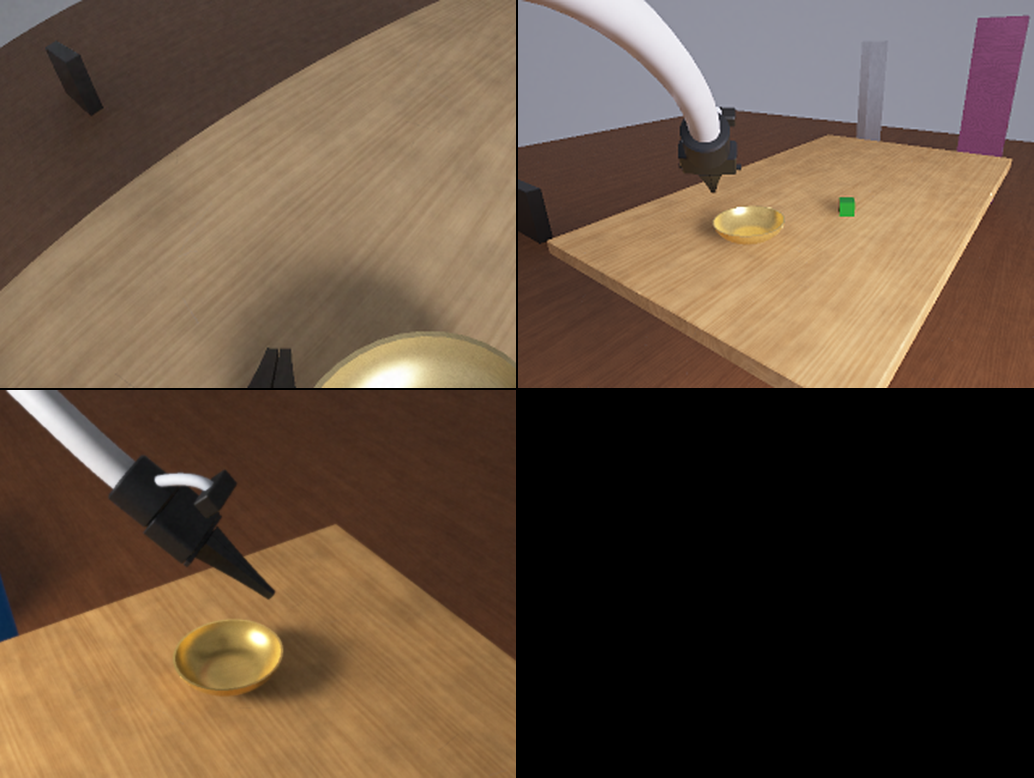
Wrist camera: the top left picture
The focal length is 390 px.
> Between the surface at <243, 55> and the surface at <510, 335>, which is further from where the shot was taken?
The surface at <243, 55>
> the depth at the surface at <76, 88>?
1.69m
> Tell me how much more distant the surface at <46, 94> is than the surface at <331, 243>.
1.87m
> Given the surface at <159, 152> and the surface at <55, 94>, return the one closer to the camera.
The surface at <159, 152>
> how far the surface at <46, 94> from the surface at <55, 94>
0.11m
